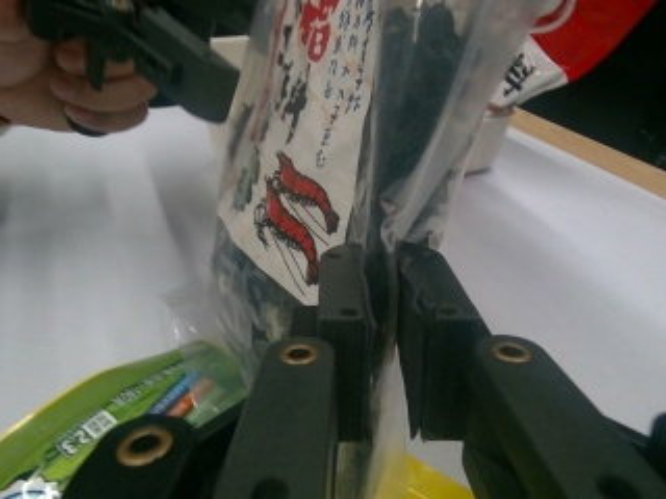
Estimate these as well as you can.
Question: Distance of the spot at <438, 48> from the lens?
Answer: About 85 millimetres from the camera.

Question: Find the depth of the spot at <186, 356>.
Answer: Approximately 201 millimetres.

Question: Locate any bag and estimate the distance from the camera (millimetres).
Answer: <317, 156>, 127 millimetres

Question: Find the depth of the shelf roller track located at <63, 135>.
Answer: I don't see a shelf roller track.

